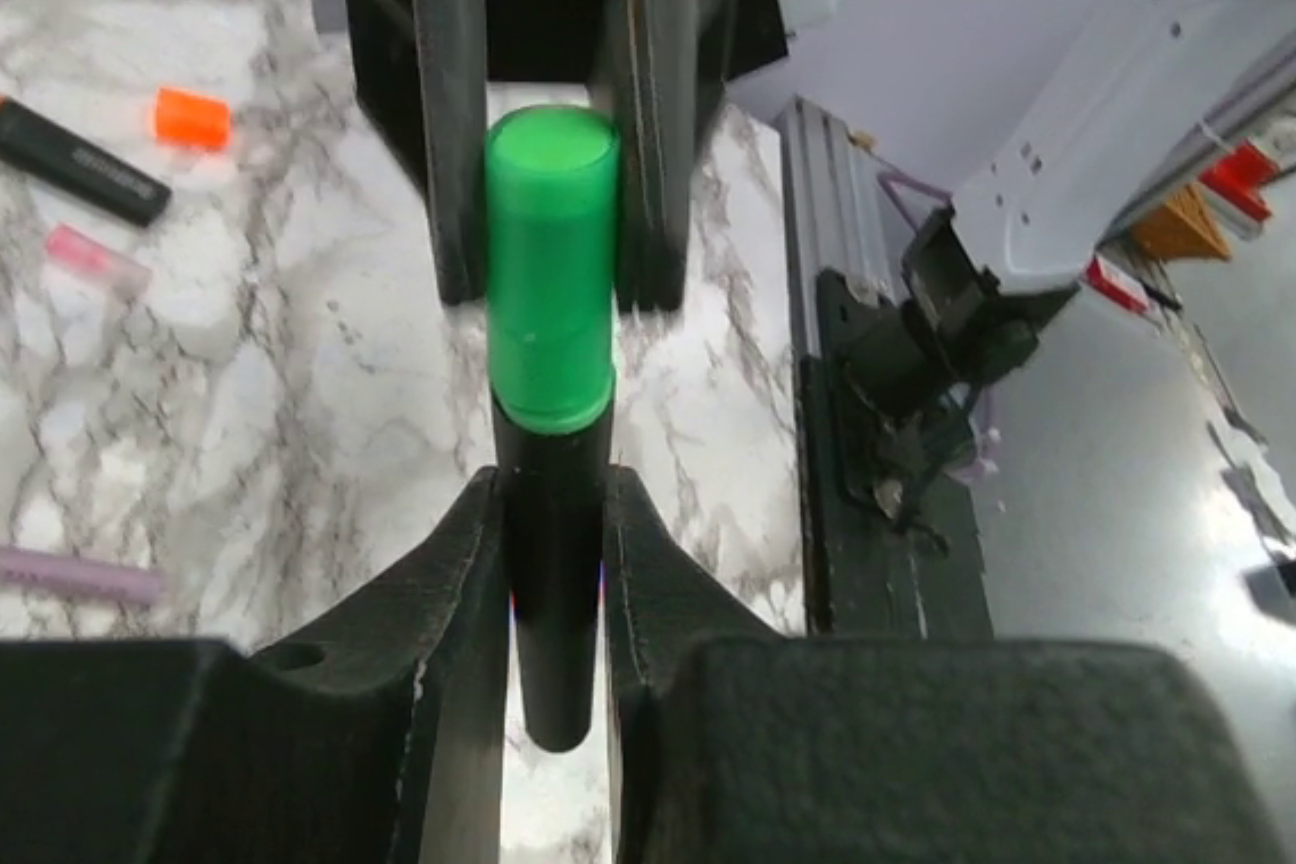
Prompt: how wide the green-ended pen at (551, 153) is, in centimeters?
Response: 1.5 cm

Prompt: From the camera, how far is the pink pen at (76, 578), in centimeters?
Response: 29.1 cm

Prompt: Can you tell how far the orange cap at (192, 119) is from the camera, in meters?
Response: 0.419 m

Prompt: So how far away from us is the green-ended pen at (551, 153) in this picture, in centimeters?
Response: 9.6 cm

